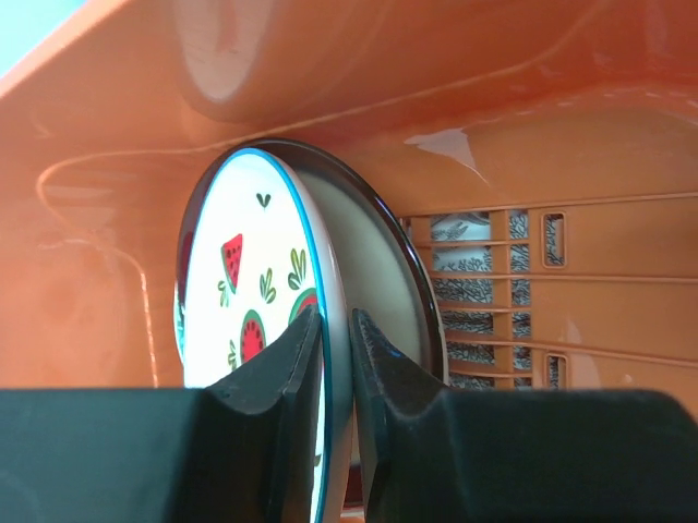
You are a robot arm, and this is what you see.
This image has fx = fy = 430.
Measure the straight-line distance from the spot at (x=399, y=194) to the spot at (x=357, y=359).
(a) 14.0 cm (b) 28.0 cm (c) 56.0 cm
a

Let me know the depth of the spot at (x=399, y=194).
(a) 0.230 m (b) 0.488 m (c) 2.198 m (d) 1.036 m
a

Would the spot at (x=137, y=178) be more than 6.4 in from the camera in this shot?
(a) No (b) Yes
b

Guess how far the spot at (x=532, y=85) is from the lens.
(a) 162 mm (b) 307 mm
a

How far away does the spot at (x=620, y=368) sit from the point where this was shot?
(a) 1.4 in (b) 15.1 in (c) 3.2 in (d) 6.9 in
d

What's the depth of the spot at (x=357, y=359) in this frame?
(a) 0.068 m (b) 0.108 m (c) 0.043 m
b

